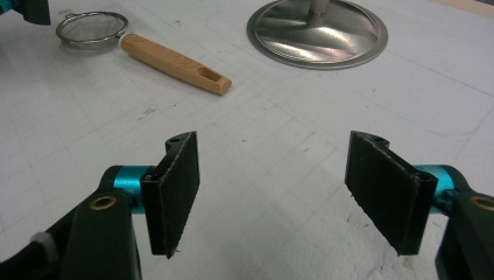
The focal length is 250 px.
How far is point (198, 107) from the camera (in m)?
0.207
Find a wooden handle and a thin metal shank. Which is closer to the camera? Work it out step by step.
Wooden handle: pixel (162, 57), depth: about 22.4 cm
Thin metal shank: pixel (105, 42), depth: about 25.9 cm
Compare the depths: 22.4 < 25.9
Closer to the camera: wooden handle
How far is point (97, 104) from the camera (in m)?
0.215
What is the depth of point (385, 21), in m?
0.278
